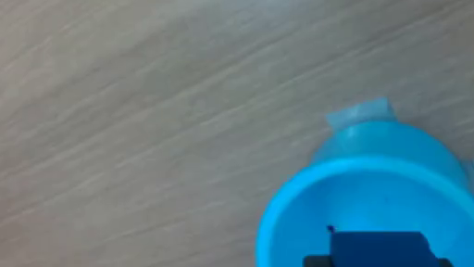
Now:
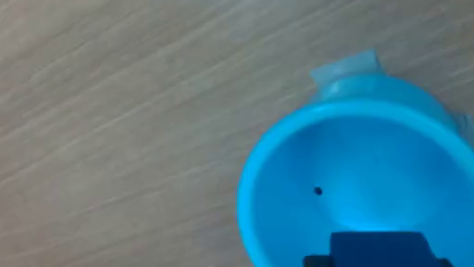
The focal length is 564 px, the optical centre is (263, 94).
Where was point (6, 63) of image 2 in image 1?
[35, 100]
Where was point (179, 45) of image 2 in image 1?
[201, 88]
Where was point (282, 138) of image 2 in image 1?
[306, 189]
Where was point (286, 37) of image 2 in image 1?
[304, 83]
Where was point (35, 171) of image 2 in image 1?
[59, 202]
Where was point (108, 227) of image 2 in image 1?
[129, 257]
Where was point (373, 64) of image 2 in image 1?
[386, 111]
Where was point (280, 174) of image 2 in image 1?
[299, 216]
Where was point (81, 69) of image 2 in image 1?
[107, 107]
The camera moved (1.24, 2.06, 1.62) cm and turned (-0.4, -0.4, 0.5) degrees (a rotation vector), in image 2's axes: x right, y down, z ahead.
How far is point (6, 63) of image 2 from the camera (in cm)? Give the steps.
Match in image 1: (35, 100)
Lens distortion: small
With the camera's turn undone = (35, 100) rotated by (0.4, 0.4, -0.5) degrees = (40, 98)
Shift in y = 98 - 63 = 35 px
Pixels from centre = 98 - 94 = 4 px
Depth = (focal length * move down - pixels from centre * move ahead) / shift = (564 * 2.06 - 4 * 1.62) / 35 = (1161.84 - 6.48) / 35 = 1155.36 / 35 = 33.0 cm
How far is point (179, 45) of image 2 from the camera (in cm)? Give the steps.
Match in image 1: (201, 88)
Lens distortion: small
With the camera's turn undone = (201, 88) rotated by (0.4, 0.4, -0.5) degrees = (205, 85)
Shift in y = 85 - 45 = 40 px
Pixels from centre = 85 - 94 = -9 px
Depth = (focal length * move down - pixels from centre * move ahead) / shift = (564 * 2.06 - (-9) * 1.62) / 40 = (1161.84 - (-14.58)) / 40 = 1176.42 / 40 = 29.4 cm
